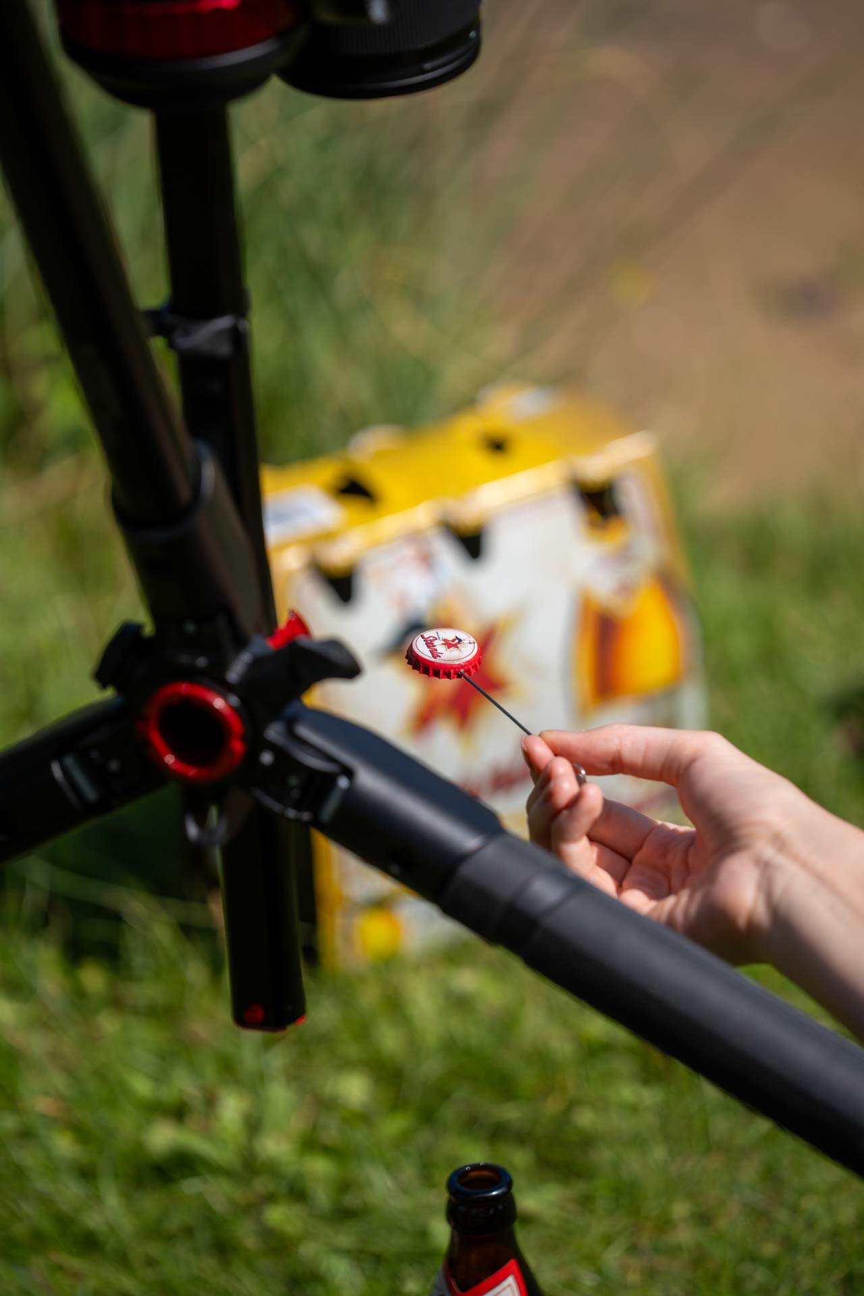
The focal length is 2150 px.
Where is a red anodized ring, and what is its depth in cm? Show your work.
Pixel: (204, 704)
Edges: (152, 696), (236, 767)
Span in the image = sqrt((236 - 152)^2 + (767 - 696)^2) = 110 px
Real span ≈ 4.0 cm
Distance from the camera = focal length * real span / span in the image = 2150 * 4.0 / 110 = 78.2 cm
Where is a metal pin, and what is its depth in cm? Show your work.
Pixel: (504, 711)
Edges: (459, 671), (587, 780)
Span in the image = sqrt((587 - 459)^2 + (780 - 671)^2) = 168 px
Real span ≈ 6.4 cm
Distance from the camera = focal length * real span / span in the image = 2150 * 6.4 / 168 = 81.9 cm
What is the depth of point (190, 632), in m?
0.777
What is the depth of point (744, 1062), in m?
0.727
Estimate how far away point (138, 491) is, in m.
0.732
